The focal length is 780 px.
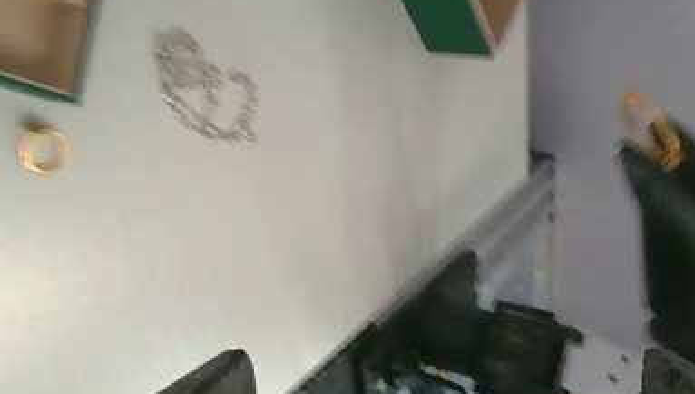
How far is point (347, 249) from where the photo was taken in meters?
0.599

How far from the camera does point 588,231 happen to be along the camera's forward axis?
929 millimetres

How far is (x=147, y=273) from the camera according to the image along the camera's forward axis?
0.446 meters

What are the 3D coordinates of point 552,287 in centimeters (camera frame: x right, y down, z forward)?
(26.8, 11.8, 98.7)

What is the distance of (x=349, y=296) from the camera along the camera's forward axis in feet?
2.009

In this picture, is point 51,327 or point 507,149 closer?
point 51,327

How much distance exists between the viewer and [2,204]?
0.374m

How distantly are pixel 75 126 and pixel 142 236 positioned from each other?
0.237 ft

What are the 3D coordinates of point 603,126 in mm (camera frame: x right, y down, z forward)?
(291, -80, 863)

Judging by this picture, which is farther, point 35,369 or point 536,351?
point 536,351

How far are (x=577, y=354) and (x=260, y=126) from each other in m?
0.309

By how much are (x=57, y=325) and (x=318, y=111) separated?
0.225m

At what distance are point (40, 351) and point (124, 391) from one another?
0.061 m

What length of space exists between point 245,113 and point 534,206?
0.480 metres

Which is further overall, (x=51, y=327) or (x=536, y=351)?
(x=536, y=351)

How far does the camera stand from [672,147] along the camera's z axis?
21.3 cm

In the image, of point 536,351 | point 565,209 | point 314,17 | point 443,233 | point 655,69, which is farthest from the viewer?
point 565,209

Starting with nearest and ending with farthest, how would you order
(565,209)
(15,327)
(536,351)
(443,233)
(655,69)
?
(15,327)
(536,351)
(443,233)
(655,69)
(565,209)

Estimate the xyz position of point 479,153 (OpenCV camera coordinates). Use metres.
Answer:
(0.132, -0.042, 0.761)

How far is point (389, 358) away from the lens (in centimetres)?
65.9

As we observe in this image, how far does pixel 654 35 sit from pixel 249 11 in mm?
487

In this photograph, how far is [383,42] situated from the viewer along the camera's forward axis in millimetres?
596

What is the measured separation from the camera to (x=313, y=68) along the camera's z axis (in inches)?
21.08
